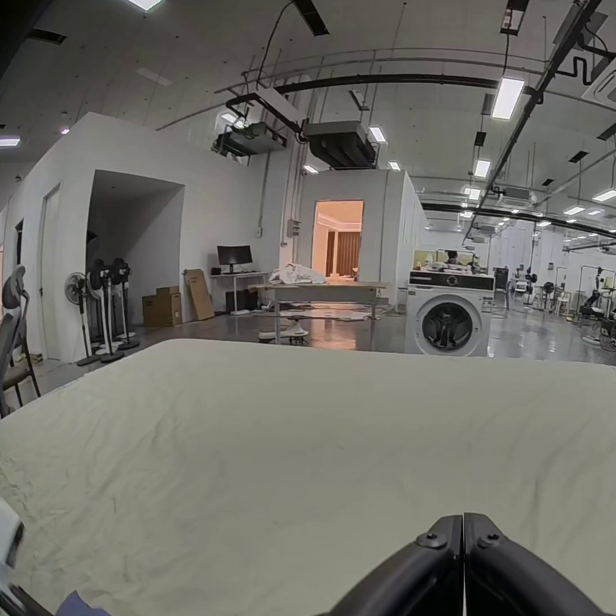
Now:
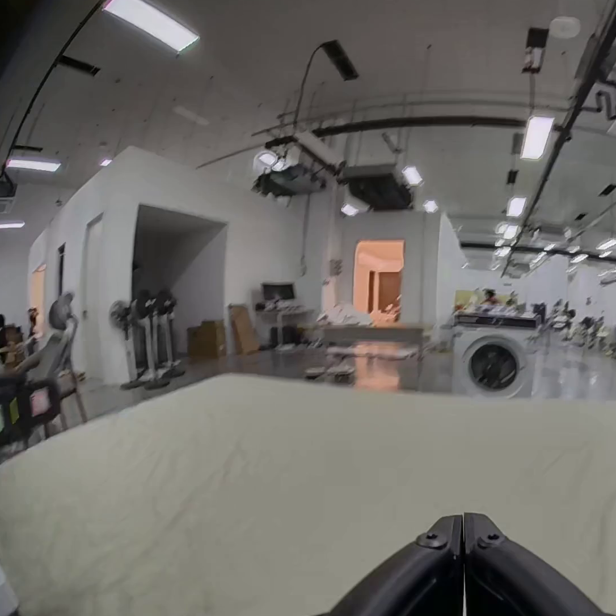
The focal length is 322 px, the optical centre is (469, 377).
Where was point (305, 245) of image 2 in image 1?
[263, 206]
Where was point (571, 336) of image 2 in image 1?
[532, 300]
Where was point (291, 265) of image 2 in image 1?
[249, 226]
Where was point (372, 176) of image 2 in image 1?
[335, 133]
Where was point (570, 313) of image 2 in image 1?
[532, 278]
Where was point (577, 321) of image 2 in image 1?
[538, 286]
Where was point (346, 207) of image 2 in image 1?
[307, 166]
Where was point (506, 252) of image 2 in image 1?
[469, 214]
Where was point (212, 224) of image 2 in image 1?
[169, 187]
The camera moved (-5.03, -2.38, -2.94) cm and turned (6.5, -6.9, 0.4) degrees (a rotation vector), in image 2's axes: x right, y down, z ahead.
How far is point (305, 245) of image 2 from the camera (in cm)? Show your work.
Same point in image 1: (263, 206)
Lens distortion: too large to triangulate
Depth ≈ 597.7 cm
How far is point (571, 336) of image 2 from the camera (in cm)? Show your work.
Same point in image 1: (532, 300)
Lens distortion: small
With the camera's turn undone = (532, 300) rotated by (-6.5, 6.9, -0.4) degrees = (571, 335)
Disparity in y = 335 − 336 = -1 px, too small to triangulate
Depth ≈ 788.7 cm
